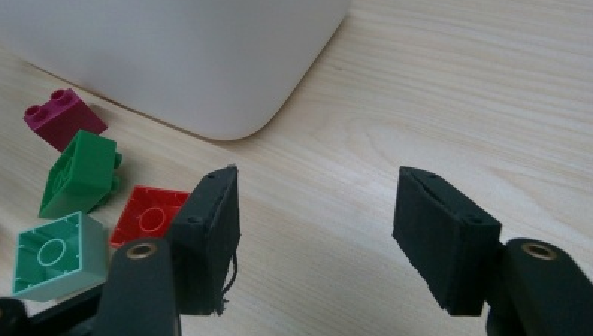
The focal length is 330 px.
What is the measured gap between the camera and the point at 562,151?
17.8cm

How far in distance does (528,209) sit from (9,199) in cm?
29.2

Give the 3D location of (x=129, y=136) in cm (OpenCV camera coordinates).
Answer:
(-11.0, -2.1, 21.0)

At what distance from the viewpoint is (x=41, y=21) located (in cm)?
16.5

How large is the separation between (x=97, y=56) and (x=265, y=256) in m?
0.14

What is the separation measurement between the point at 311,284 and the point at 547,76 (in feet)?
0.64

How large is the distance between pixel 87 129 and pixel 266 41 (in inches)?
5.41

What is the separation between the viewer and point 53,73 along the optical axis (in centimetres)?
24.9

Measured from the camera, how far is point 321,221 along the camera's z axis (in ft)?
0.56

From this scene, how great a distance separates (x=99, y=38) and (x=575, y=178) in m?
0.25

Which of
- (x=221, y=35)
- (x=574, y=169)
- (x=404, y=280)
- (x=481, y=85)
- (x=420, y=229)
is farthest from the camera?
(x=481, y=85)

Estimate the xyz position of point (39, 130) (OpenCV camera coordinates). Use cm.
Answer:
(-14.9, -2.2, 18.4)

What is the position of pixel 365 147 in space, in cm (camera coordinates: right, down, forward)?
(4.0, -1.2, 19.1)

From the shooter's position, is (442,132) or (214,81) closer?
(214,81)

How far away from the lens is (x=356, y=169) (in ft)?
0.60

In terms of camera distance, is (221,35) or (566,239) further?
(566,239)

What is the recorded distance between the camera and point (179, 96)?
0.16 meters

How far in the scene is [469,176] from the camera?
0.17 metres

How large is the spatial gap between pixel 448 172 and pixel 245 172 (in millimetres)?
113

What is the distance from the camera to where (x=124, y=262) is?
0.06m

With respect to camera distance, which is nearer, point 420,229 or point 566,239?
point 420,229

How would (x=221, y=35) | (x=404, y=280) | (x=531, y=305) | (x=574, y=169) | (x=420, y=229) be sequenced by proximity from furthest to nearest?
(x=574, y=169)
(x=404, y=280)
(x=221, y=35)
(x=420, y=229)
(x=531, y=305)

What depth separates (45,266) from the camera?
6.16 inches
